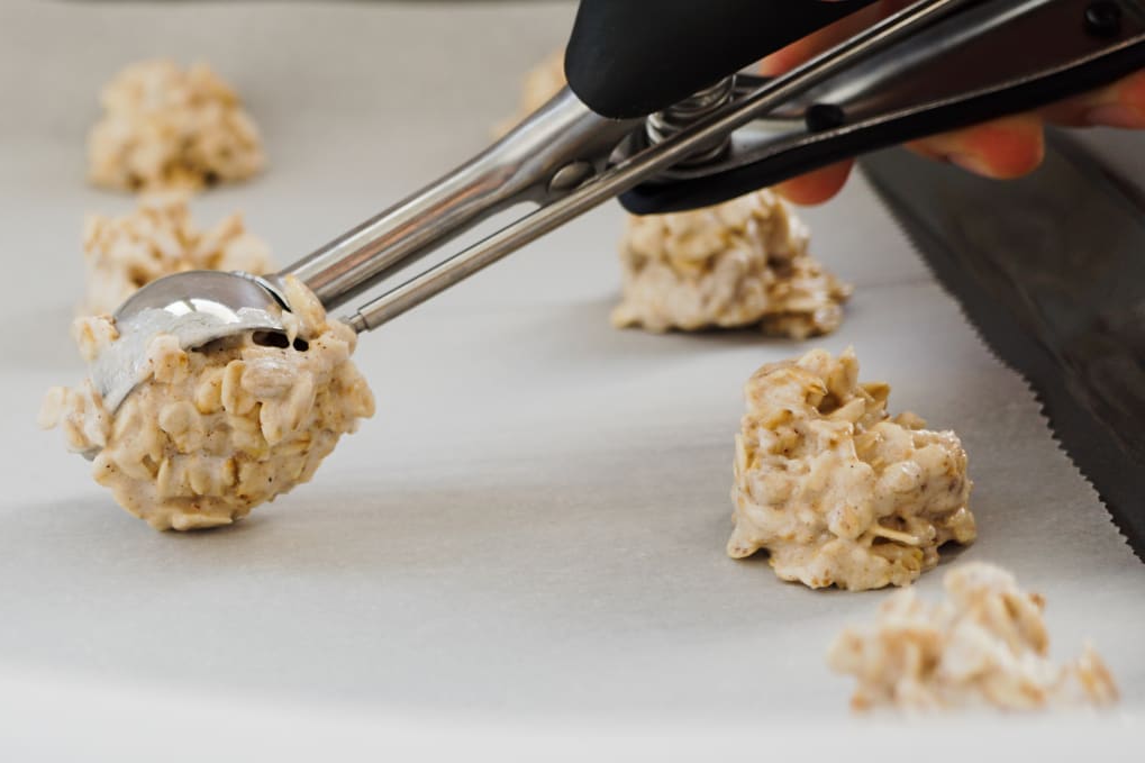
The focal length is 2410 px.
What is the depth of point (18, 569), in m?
0.362
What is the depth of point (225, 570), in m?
0.357
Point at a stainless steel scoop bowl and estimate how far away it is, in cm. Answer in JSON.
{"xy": [183, 323], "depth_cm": 35.1}
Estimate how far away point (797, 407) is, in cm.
35.2
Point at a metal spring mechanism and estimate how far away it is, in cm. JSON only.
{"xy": [688, 119], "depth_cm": 36.2}
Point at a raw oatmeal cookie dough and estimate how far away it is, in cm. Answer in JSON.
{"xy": [217, 417], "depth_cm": 35.3}
